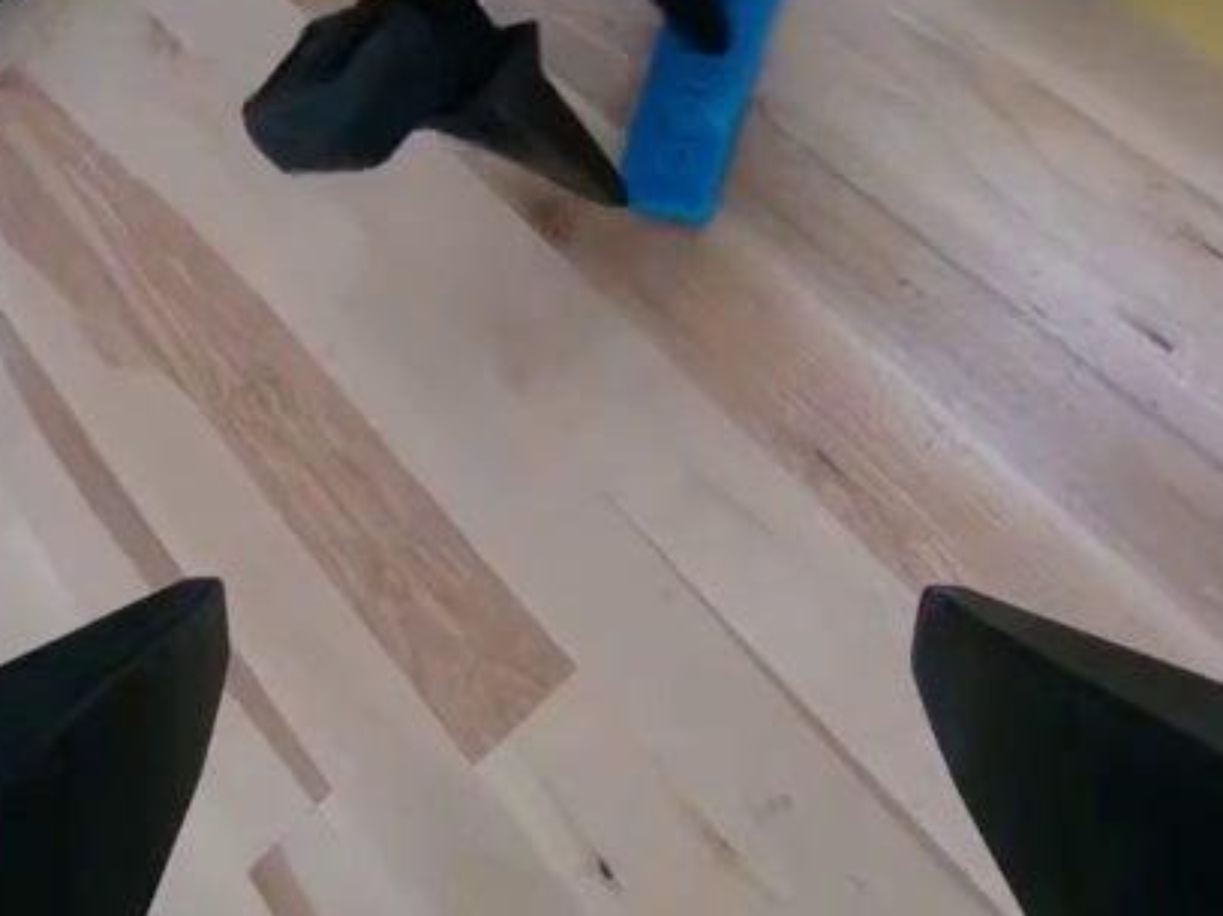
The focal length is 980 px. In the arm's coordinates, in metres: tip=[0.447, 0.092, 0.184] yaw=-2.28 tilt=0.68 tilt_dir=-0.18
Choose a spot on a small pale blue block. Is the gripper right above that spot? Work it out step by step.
Small pale blue block: at (695, 103)
Where the gripper would land: (776, 649)
Gap right in the image ≈ -0.013 m
Gap up in the image ≈ 0.167 m
Image right, in the arm's axes = (cos(yaw), sin(yaw)) = (cos(-2.28), sin(-2.28)) = (-0.651, -0.759)
Image up, in the arm's axes = (-sin(yaw), cos(yaw)) = (0.759, -0.651)
Move = gap right × image right + gap up × image up = -0.013 × (-0.651, -0.759) + 0.167 × (0.759, -0.651) = (0.135, -0.099) m
New position = tip + move = (0.447, 0.092) + (0.135, -0.099) = (0.582, -0.007) m
Length of the move = √(0.135² + (-0.099)²) = 0.167 m
Lined up (within 0.02 m)? 0.167 ≥ 0.02, so no
